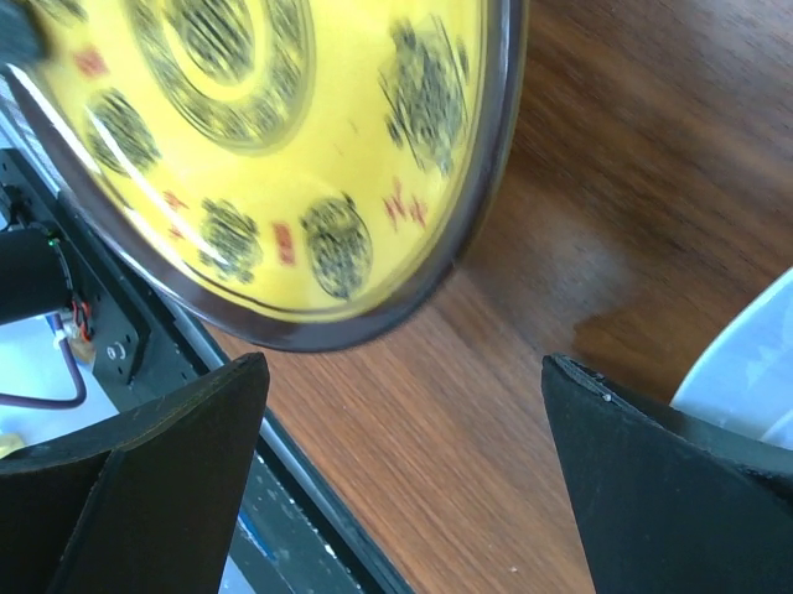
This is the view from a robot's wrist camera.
The yellow patterned plate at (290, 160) right of the gripper? Reply YES or NO. -> NO.
